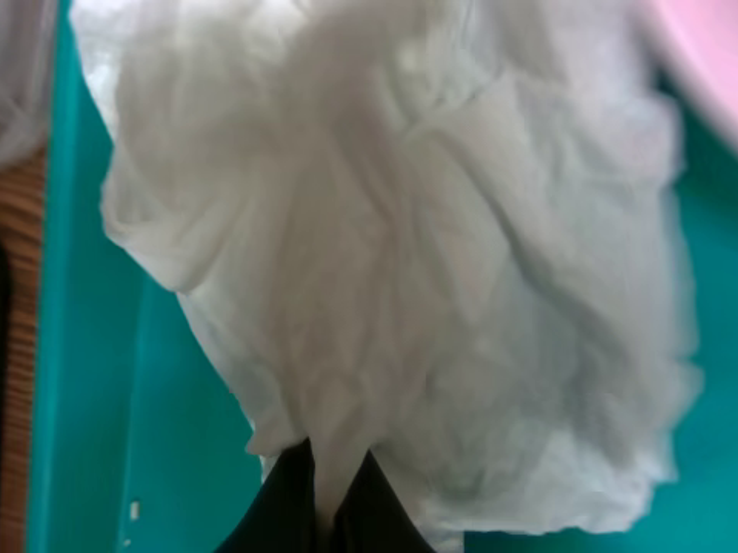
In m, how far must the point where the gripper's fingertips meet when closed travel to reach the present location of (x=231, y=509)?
0.044

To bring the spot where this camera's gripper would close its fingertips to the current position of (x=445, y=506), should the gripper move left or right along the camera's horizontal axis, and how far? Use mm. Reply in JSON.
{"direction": "right", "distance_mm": 25}

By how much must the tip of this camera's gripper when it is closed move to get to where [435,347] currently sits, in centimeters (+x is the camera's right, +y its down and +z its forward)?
(2.2, -1.9, 0.9)

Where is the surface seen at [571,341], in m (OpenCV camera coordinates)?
(0.041, 0.013, 0.105)

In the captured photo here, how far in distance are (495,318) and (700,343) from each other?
0.041 m

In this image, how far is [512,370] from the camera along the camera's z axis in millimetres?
106

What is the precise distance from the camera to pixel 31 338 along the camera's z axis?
11.8 cm

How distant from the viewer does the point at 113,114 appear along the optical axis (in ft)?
0.315

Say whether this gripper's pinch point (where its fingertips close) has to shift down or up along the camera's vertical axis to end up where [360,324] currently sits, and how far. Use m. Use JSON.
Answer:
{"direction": "up", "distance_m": 0.024}

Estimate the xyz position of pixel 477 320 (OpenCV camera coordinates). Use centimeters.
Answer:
(2.2, 0.9, 10.4)

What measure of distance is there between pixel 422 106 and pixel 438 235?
2.6cm

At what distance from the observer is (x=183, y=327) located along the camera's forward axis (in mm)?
112

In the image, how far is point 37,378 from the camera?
10.3 centimetres

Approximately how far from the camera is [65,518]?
114 millimetres

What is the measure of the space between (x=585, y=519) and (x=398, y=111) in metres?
0.096

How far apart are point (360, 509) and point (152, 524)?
88 mm

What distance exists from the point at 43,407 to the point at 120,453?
24 millimetres

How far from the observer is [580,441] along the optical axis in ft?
0.356

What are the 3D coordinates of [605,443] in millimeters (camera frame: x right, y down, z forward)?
(49, 35, 108)

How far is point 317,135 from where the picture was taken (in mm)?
101

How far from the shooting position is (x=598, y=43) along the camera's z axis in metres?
0.094

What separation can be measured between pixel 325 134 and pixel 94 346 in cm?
7.0
